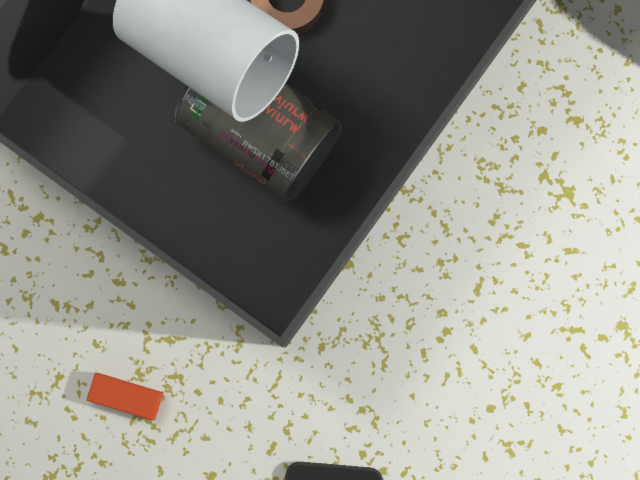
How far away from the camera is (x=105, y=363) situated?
30.87 inches

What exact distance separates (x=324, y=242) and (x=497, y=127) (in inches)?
6.64

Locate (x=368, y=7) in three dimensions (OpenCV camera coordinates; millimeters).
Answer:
(40, -190, 813)

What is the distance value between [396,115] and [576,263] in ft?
0.611

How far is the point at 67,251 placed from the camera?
0.793 metres

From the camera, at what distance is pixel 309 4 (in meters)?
0.794

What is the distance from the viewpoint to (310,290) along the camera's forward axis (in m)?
0.789

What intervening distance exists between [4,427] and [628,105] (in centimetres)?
55.9

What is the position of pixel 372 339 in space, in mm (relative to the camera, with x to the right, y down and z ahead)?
(41, 79, 788)

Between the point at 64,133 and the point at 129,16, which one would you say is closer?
the point at 129,16

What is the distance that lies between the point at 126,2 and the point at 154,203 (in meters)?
0.176

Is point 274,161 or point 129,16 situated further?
point 274,161

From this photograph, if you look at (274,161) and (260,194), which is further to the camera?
(260,194)

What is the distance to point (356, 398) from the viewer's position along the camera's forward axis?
783 mm

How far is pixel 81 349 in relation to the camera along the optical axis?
2.576 feet

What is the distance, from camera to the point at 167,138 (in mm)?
800

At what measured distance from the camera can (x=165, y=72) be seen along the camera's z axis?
31.74 inches

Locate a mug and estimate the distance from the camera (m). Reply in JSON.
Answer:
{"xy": [213, 48], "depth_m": 0.658}
